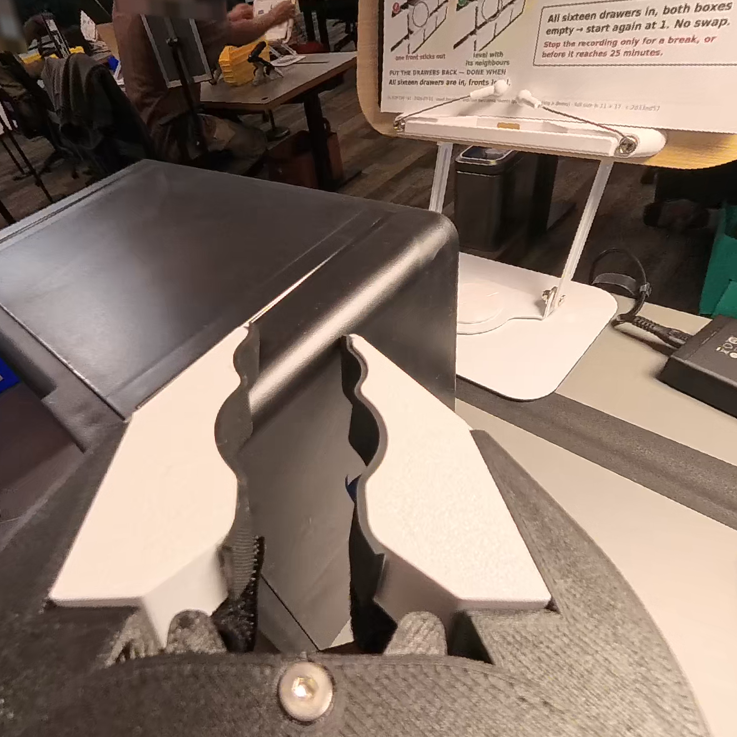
how far away is the spot at column 591, row 417 from the camera in this shot
a. 374 mm
b. 185 mm
a
how much further is the spot at column 525, row 275 than the spot at column 495, row 579 from the cam
a. 435 mm
b. 88 mm
c. 150 mm
d. 255 mm
a
what depth is the spot at column 451, row 653 at
a. 139 mm
b. 283 mm
c. 33 mm
d. 68 mm
d
Where along the depth axis is the spot at column 242, row 161, counting from the camera?
a. 2507 mm
b. 5436 mm
c. 11785 mm
d. 25549 mm
a
I'd like to know which is nearer the camera: the spot at column 225, row 102 or the spot at column 322, row 25.
a. the spot at column 322, row 25
b. the spot at column 225, row 102
b
Report the point-to-point distance between the spot at column 242, row 161 and the spot at column 495, row 579.
a. 1990 mm
b. 2821 mm
c. 1403 mm
b
